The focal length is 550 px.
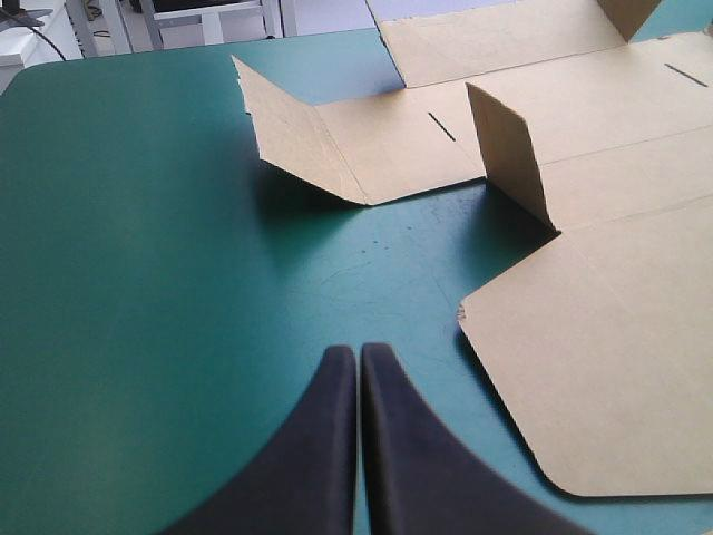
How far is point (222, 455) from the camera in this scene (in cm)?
27.9

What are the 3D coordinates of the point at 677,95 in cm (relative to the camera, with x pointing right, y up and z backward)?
(30.9, 13.7, -52.8)

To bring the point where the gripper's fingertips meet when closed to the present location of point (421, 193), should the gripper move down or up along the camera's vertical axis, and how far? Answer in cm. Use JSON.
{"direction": "up", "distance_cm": 6.9}

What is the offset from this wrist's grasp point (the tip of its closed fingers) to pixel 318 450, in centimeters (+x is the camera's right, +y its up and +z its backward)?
(-0.6, 0.2, 4.4)

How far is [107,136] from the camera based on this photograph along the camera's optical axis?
53.8 centimetres

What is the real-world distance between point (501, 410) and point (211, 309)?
18.7cm

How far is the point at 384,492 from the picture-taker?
0.222 ft

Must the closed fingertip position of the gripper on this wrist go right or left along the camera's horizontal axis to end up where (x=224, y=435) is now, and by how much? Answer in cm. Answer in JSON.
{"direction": "left", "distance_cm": 6.8}

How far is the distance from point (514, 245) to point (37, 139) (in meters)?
0.459

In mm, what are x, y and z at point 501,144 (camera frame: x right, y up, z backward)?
(107, 69, -396)

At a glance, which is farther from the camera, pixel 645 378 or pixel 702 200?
pixel 702 200

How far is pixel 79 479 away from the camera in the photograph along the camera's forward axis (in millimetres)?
274

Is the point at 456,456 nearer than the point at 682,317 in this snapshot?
Yes

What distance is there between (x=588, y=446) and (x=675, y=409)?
0.053m

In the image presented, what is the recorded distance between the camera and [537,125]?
1.647 ft

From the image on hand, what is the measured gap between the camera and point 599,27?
62.0 centimetres

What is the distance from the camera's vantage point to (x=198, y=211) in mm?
437

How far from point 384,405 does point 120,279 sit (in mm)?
337

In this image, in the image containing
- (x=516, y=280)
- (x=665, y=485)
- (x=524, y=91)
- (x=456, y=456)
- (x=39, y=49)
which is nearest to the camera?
(x=456, y=456)

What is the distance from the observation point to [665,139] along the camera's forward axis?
47.3cm

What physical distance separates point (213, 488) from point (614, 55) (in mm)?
582

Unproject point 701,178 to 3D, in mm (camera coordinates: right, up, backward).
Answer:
(269, 47, -429)

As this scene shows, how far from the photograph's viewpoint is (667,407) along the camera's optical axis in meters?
0.284

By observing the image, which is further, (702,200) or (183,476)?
(702,200)

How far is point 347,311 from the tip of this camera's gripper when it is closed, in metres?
0.227

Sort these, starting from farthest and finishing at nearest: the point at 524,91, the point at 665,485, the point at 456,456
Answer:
the point at 524,91 → the point at 665,485 → the point at 456,456

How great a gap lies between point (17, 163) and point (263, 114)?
0.847 ft
